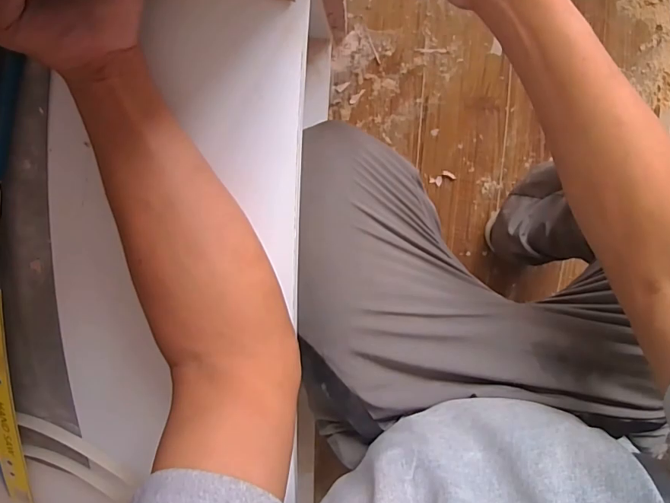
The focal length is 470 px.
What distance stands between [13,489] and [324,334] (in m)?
0.484

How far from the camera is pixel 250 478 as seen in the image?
26.0 centimetres

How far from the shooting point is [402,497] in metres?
0.274

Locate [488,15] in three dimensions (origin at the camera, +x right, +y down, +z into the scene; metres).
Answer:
(0.116, -0.180, 0.312)

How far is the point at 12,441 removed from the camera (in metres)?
0.434

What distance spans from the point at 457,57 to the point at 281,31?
490mm

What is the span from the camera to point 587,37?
0.269m

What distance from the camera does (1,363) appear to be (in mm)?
400

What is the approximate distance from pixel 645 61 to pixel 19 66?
957 millimetres

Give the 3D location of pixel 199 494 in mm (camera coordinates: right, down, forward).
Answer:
(-79, 140, 237)

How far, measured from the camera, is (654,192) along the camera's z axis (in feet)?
0.830

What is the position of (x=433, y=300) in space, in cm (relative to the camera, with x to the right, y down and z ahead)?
(9.7, 4.9, 45.6)

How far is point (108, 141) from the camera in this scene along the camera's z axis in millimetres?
299

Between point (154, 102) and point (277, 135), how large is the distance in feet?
0.315

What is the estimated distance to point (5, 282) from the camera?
39.6 cm

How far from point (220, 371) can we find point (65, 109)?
0.261 m

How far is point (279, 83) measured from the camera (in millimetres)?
335
